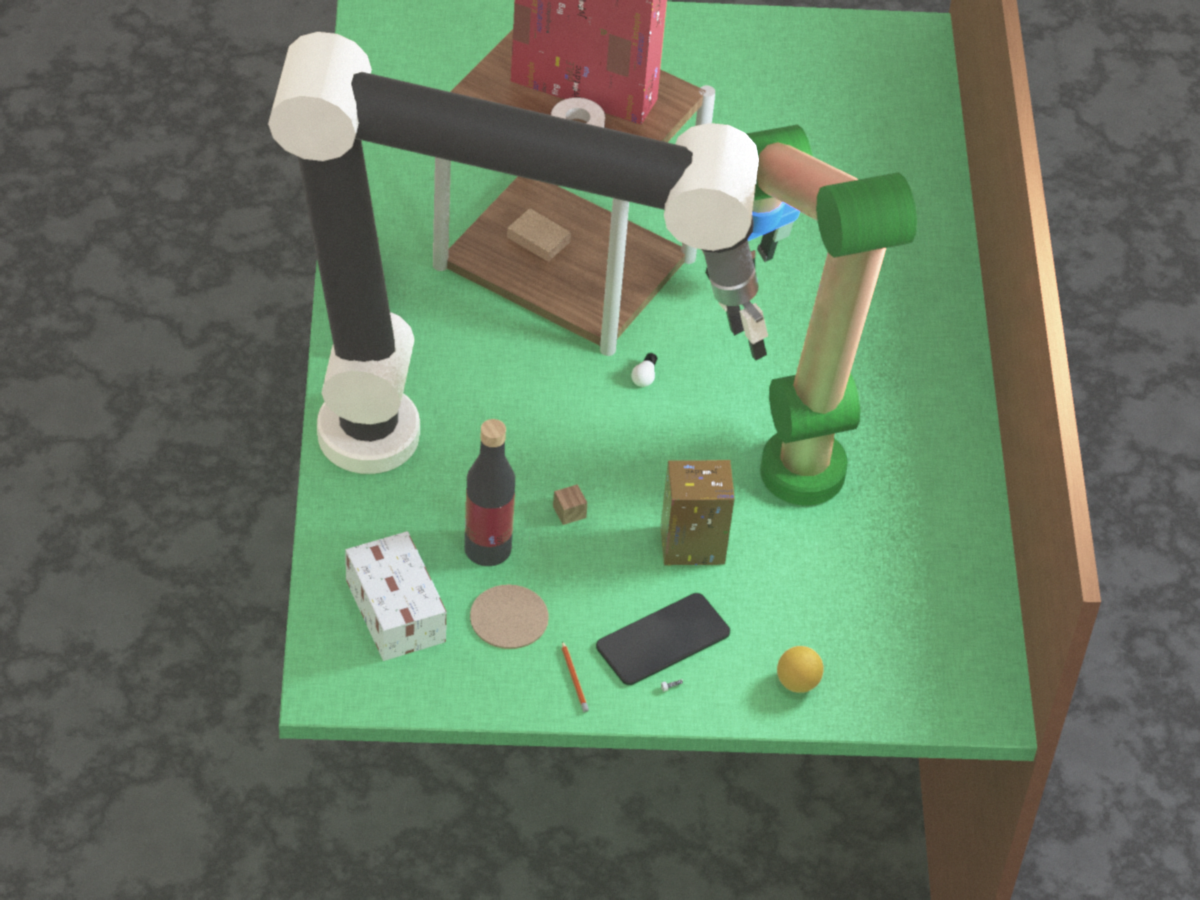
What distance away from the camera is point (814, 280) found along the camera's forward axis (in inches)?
161.17

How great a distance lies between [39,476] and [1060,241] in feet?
5.98

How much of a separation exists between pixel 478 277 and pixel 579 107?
34.0 cm

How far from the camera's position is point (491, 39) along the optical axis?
14.347 feet

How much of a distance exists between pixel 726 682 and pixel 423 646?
1.224 feet

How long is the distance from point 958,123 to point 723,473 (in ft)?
2.89

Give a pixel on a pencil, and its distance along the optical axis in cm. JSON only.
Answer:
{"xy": [574, 678], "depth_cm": 362.7}

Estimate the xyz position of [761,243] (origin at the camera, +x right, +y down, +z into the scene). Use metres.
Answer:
(0.214, -0.273, 3.948)

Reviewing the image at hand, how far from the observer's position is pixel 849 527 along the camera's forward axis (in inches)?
150.16

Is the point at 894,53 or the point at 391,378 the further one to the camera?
the point at 894,53

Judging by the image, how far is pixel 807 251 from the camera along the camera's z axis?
4.13 m

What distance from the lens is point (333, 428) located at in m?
3.83

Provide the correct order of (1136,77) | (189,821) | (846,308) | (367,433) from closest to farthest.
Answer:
(846,308) → (367,433) → (189,821) → (1136,77)

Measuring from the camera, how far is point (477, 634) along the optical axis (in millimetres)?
3668

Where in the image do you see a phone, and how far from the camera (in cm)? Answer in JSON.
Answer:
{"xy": [663, 638], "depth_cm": 367.2}

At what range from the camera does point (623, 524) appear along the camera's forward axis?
3796mm

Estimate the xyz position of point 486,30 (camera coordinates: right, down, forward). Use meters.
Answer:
(-0.167, -0.617, 4.385)

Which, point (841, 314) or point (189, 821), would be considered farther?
point (189, 821)

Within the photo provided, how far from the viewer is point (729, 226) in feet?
11.25
